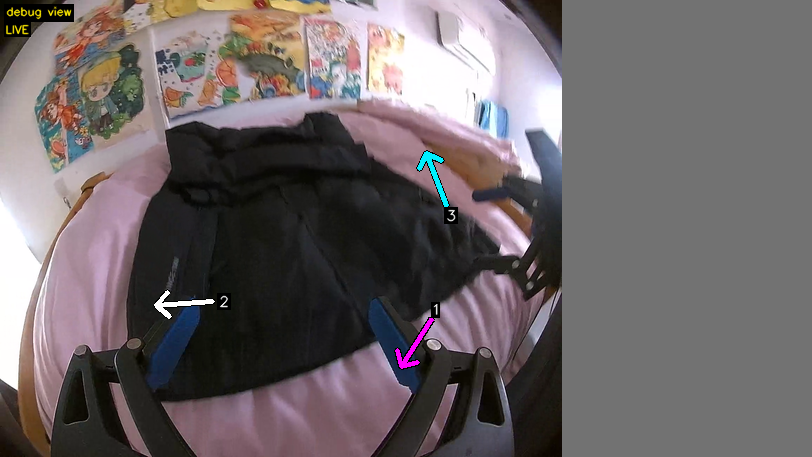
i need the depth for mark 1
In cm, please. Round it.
7cm.
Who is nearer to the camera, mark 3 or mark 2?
Mark 2.
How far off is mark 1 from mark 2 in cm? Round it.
19cm.
